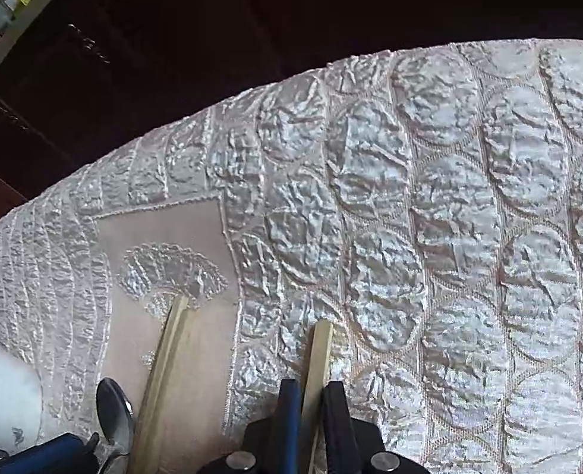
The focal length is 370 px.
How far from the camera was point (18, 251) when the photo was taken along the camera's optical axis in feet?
0.841

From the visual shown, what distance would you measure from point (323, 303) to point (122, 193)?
12.7 centimetres

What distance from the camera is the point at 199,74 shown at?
2.405ft

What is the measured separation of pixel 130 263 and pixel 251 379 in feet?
0.333

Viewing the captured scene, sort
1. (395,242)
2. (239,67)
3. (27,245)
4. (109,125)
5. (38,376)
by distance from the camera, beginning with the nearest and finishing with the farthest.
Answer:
1. (395,242)
2. (38,376)
3. (27,245)
4. (239,67)
5. (109,125)

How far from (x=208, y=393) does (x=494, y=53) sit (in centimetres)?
17.5

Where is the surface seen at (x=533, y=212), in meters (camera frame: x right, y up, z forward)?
(0.076, 0.011, 0.097)

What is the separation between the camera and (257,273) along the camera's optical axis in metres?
0.149

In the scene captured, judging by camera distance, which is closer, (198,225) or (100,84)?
(198,225)

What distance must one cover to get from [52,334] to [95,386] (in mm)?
82

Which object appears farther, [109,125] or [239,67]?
[109,125]

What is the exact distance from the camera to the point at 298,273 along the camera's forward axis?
0.452 ft

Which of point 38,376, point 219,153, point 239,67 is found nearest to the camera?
point 219,153

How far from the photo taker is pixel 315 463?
0.105 meters

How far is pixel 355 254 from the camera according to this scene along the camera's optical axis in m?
0.127

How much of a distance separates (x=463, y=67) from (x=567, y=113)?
3.9 centimetres

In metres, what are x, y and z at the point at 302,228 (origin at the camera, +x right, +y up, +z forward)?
(0.004, 0.003, 0.136)

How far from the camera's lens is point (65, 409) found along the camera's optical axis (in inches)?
7.19

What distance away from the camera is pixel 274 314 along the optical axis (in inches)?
5.60

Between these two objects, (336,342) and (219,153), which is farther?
(219,153)

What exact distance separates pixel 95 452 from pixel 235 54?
0.733 m

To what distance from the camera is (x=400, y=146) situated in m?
0.118

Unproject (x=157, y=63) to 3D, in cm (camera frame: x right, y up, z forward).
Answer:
(-29.4, 39.3, 70.9)
